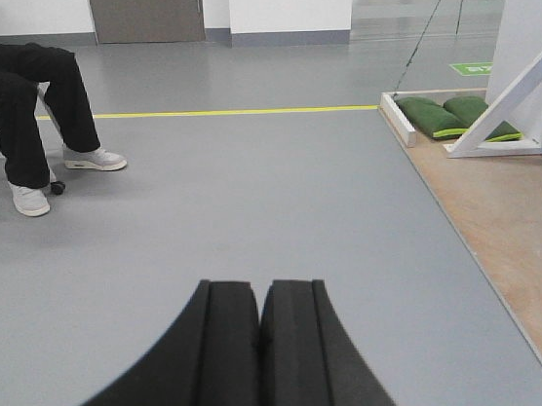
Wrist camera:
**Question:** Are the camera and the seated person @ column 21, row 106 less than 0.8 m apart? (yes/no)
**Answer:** No

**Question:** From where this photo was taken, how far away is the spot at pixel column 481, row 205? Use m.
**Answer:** 1.78 m

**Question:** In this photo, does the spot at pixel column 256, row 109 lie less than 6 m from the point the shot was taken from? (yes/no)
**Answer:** Yes

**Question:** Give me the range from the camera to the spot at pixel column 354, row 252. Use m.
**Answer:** 1.58 m

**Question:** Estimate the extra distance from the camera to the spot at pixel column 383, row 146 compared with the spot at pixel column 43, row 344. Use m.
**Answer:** 0.97 m

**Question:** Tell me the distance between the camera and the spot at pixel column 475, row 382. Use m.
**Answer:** 1.16 m

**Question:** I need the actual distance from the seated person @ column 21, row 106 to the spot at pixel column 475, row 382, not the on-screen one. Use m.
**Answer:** 1.56 m

